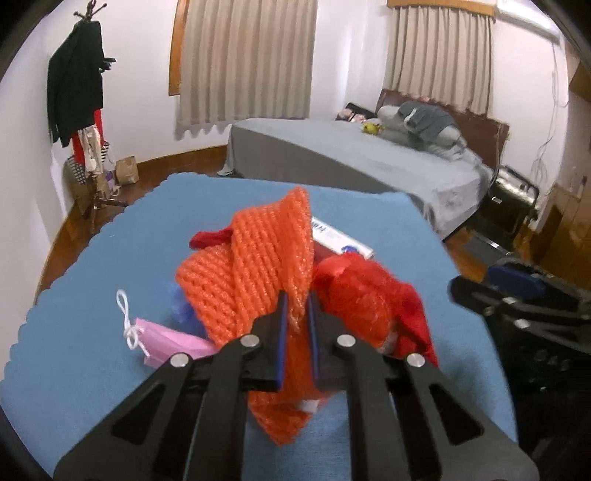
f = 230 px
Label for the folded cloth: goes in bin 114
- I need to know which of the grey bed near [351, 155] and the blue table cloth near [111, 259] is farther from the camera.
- The grey bed.
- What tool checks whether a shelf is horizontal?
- A spirit level
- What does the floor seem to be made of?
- The floor seems to be made of brown wood.
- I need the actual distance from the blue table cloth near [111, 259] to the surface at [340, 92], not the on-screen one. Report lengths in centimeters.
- 334.7 cm.
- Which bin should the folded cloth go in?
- Bin 114
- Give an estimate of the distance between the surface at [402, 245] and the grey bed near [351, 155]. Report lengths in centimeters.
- 74.7 cm.
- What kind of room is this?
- A bedroom
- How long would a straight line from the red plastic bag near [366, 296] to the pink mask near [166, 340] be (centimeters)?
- 11.9 cm.
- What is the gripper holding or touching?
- It seems to be gripping a bright orange knitted cloth.
